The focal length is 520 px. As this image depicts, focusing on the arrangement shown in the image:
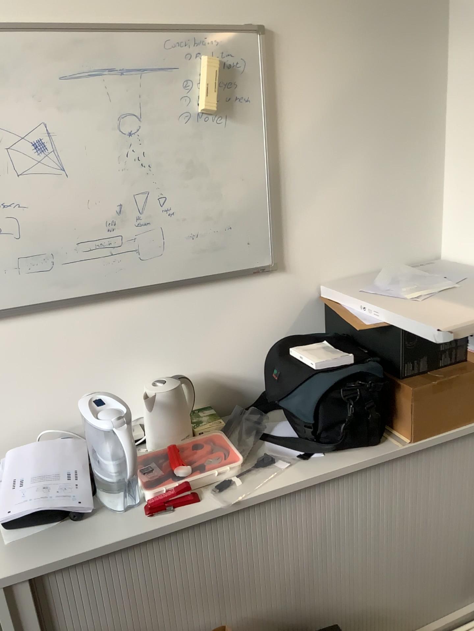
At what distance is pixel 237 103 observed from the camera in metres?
1.50

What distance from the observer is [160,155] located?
4.75ft

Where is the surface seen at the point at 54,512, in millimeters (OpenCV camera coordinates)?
(-445, 501, 1287)

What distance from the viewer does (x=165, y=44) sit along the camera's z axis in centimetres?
138

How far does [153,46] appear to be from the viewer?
4.51ft

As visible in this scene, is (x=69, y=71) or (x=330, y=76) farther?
(x=330, y=76)

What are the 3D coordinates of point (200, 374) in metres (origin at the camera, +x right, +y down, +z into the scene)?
(-0.12, 0.21, 1.69)

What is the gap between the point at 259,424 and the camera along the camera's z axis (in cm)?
165

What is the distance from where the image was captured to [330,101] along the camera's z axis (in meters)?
1.63

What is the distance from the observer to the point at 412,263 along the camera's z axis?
1897mm

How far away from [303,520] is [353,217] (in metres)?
0.97

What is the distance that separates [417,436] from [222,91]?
1.13 m

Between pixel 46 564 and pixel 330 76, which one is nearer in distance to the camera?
pixel 46 564

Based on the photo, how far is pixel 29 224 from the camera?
53.3 inches

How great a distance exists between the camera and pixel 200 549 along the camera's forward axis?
1.33m

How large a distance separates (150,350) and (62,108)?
2.34 ft

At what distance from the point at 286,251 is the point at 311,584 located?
99cm

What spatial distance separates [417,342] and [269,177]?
2.17 feet

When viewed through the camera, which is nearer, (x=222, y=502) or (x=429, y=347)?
(x=222, y=502)

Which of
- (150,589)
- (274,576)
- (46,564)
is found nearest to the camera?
(46,564)

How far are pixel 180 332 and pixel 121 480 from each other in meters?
0.51

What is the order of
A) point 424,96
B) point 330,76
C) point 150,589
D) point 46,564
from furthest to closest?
point 424,96, point 330,76, point 150,589, point 46,564

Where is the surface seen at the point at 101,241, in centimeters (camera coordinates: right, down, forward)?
(-37, -18, 144)
